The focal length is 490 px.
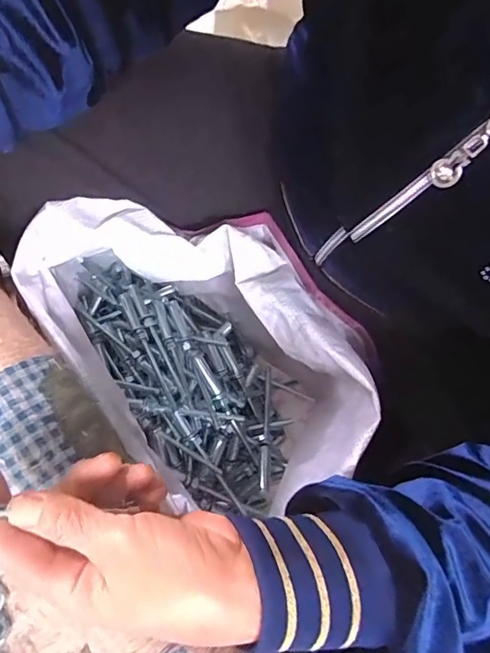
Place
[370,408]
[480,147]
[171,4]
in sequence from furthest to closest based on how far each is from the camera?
[370,408] → [171,4] → [480,147]

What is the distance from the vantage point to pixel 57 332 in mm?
357

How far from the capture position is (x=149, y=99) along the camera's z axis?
0.371 meters

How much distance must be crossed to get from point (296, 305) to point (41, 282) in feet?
0.668

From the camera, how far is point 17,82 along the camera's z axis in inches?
10.21

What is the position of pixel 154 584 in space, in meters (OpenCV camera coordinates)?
(-0.039, 0.110, 0.199)

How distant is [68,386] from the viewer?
0.318 m

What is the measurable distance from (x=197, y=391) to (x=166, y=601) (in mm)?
300

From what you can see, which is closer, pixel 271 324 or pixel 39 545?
pixel 39 545

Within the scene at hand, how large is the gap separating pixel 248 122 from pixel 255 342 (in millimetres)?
236

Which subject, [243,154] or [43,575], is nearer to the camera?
[43,575]

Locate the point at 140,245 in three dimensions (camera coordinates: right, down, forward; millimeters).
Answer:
(-88, -67, 399)

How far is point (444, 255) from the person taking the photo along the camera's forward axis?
377 millimetres

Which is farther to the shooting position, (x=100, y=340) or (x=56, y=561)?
(x=100, y=340)

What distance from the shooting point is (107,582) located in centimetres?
20.4

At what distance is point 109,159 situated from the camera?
1.249 feet

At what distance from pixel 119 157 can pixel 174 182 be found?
5.1 cm

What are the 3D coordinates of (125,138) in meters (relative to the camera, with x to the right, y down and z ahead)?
(-0.095, -0.147, 0.378)

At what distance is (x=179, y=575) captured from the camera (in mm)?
198

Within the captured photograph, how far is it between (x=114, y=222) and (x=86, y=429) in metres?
0.171

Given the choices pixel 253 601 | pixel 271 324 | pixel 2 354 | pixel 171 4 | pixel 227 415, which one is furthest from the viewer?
pixel 227 415

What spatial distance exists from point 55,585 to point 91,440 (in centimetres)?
10.7

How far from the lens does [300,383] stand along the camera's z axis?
1.818 ft
